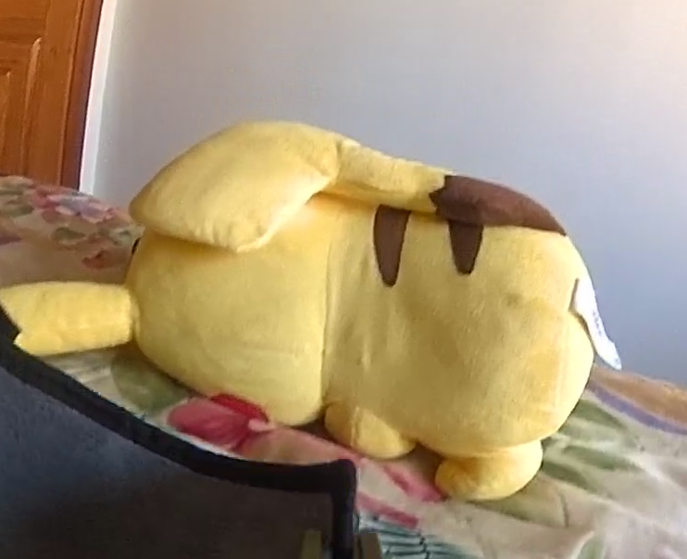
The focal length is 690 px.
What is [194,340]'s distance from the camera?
0.506 meters

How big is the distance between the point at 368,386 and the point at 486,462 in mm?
102

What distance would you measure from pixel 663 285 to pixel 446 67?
655 millimetres

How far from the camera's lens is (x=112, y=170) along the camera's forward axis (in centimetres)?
185.8

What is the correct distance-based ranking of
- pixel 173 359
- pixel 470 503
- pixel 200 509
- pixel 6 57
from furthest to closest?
pixel 6 57, pixel 173 359, pixel 470 503, pixel 200 509

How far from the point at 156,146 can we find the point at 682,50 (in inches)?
51.78

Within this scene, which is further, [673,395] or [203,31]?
[203,31]

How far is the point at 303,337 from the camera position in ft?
1.634

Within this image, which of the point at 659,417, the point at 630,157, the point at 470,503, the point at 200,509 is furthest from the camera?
the point at 630,157

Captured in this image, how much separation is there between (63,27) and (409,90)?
92.0 cm

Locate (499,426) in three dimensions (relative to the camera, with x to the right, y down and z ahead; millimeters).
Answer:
(109, 101, 461)

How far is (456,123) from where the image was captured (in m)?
1.460

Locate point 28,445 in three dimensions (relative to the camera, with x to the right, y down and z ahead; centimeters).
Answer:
(-8.8, 4.4, 17.3)

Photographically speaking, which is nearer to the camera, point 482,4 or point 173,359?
point 173,359

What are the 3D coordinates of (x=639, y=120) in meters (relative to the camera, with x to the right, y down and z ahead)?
(0.603, -0.345, 1.301)

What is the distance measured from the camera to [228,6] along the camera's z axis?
1.616m

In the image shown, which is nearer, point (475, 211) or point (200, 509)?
point (200, 509)

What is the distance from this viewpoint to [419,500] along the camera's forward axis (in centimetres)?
46.7

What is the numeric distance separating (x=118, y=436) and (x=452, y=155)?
4.525ft

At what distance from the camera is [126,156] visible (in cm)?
183.3

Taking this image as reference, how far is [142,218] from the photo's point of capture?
50.0 centimetres

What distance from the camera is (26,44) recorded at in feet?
5.011

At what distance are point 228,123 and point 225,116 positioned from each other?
21 millimetres
